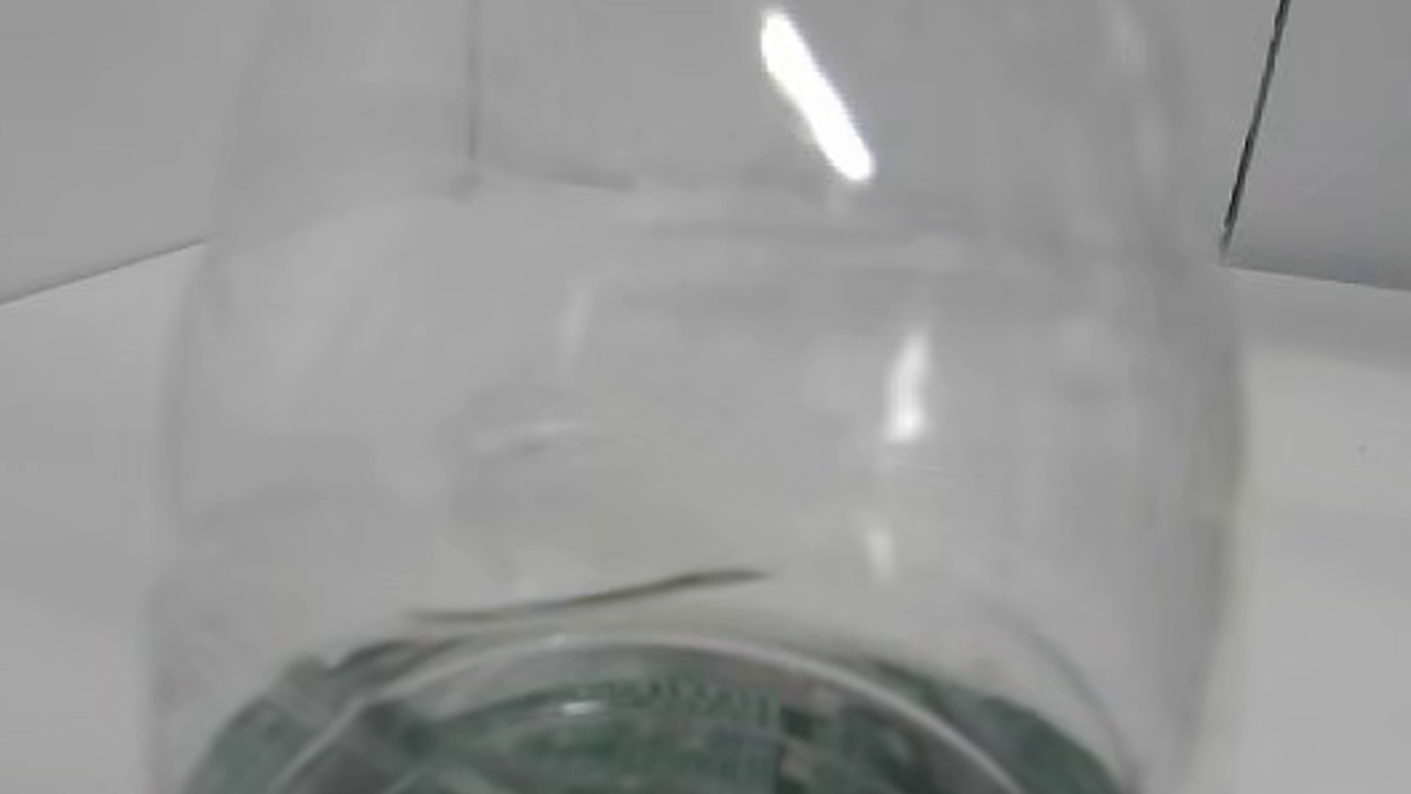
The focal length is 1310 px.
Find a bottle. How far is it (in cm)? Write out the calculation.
Pixel: (696, 597)
Opposite edges: (159, 590), (1230, 590)
Size in the image = 1230 - 159 = 1071 px
True size: about 25.6 cm
Distance = focal length * true size / size in the image = 1310 * 25.6 / 1071 = 31.3 cm
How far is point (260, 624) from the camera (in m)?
0.28
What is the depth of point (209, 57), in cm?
54.2
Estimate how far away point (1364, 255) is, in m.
0.64
